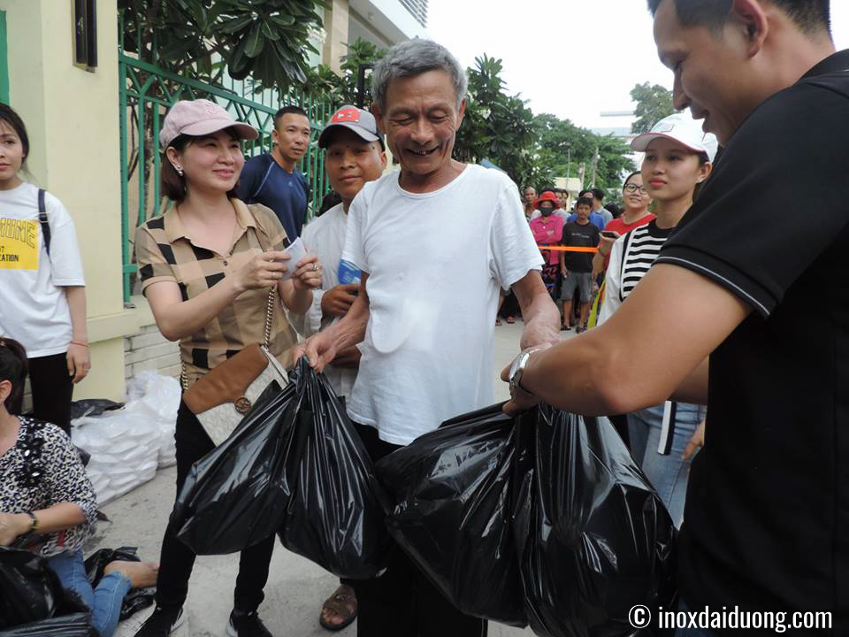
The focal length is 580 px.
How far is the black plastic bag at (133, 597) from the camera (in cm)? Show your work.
Endpoints: (101, 548), (131, 617)
Real span ≈ 30.0 cm
Span in pixels = √((131 − 101)² + (617 − 548)²) = 75 px
Distance from the camera = focal length × real span / span in pixels = 580 × 30.0 / 75 = 232.0 cm
